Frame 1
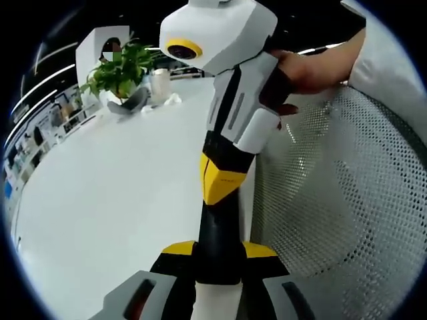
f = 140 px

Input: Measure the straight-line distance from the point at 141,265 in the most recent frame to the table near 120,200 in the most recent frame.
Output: Straight line: 9.7 centimetres.
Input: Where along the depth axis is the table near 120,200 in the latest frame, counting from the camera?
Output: 15.5 centimetres or so.
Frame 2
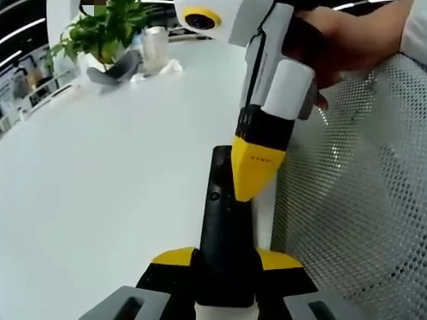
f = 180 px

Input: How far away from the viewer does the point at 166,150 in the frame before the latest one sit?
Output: Around 23.5 centimetres.
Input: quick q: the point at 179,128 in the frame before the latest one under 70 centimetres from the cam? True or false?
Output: true
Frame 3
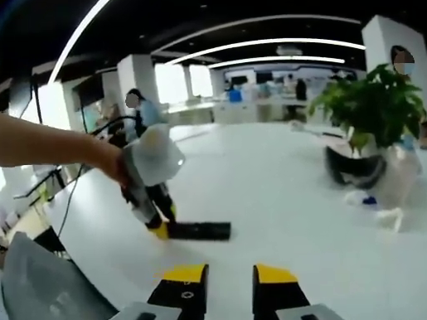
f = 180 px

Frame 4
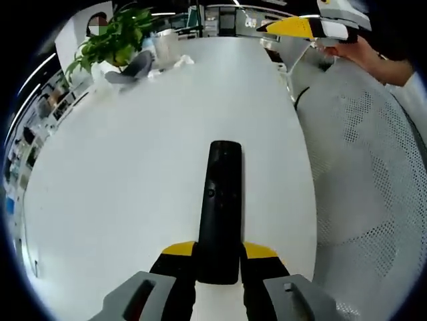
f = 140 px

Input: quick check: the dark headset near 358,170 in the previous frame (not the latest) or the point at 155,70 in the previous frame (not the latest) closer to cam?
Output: Looks like the dark headset near 358,170 in the previous frame (not the latest).
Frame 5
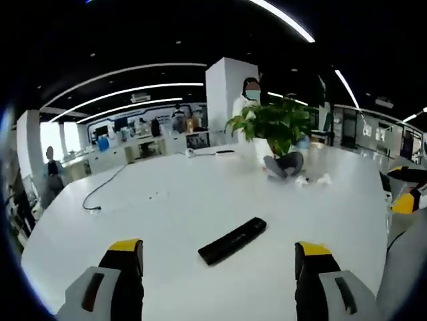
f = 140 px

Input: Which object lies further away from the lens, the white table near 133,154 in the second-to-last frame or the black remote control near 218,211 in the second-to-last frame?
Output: The white table sits farther back.
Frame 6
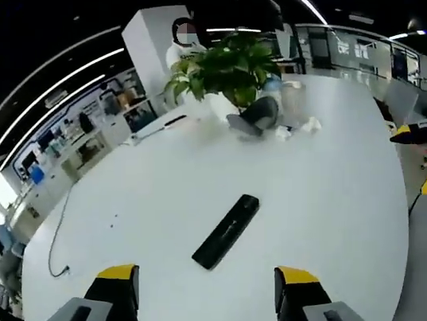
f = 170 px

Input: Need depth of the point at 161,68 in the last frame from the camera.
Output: The camera is 229.8 centimetres from the point at 161,68 in the last frame.
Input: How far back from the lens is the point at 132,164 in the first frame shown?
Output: Roughly 20.9 centimetres.
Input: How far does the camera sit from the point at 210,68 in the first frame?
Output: About 9.7 centimetres.
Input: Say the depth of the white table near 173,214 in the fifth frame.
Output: The white table near 173,214 in the fifth frame sits about 33.6 centimetres away.
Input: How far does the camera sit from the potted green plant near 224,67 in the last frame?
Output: 42.2 centimetres or so.
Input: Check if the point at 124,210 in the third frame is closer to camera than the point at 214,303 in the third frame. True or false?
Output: false
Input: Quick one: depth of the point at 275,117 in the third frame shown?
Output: Depth: 334.4 centimetres.
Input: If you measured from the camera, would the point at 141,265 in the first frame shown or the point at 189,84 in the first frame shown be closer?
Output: Closer: the point at 141,265 in the first frame shown
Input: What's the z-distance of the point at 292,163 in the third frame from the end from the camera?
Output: 16.4 centimetres.
